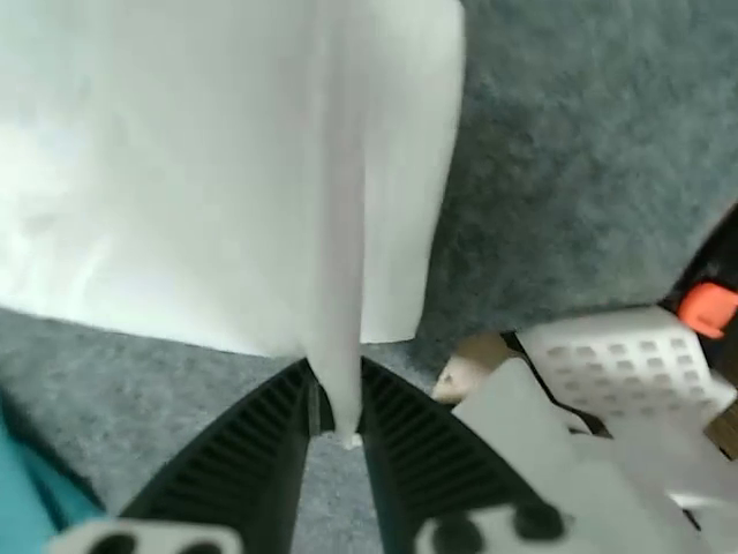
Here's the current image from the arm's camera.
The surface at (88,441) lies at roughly 0.194 m from the camera.
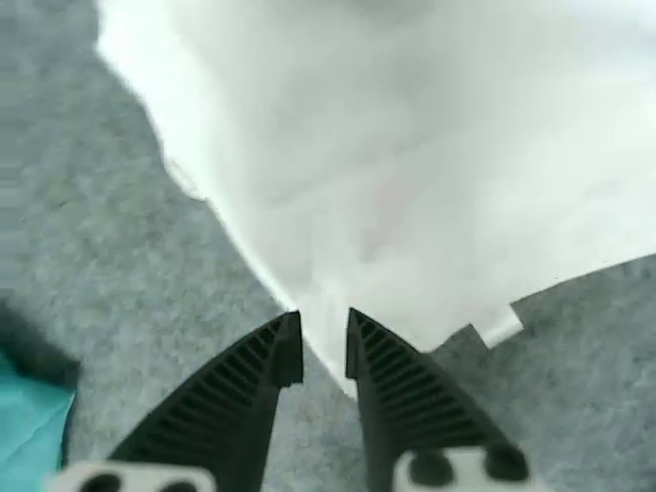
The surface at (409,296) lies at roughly 0.183 m from the camera.
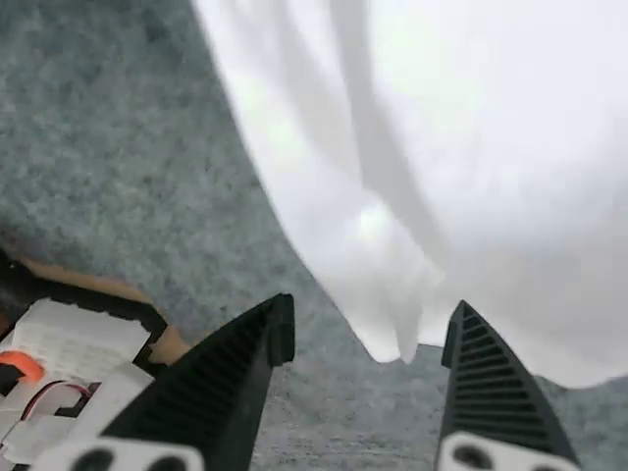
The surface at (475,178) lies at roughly 0.120 m from the camera.
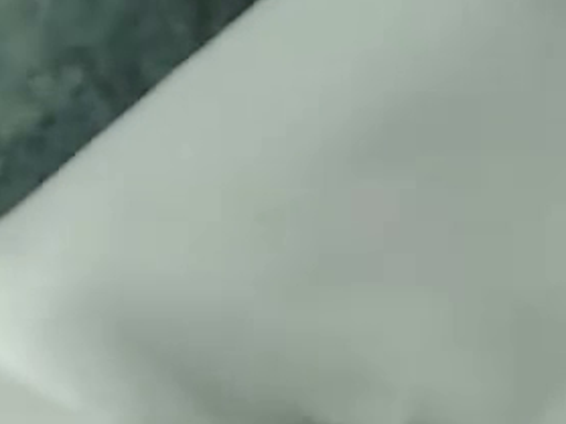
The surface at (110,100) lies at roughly 0.114 m from the camera.
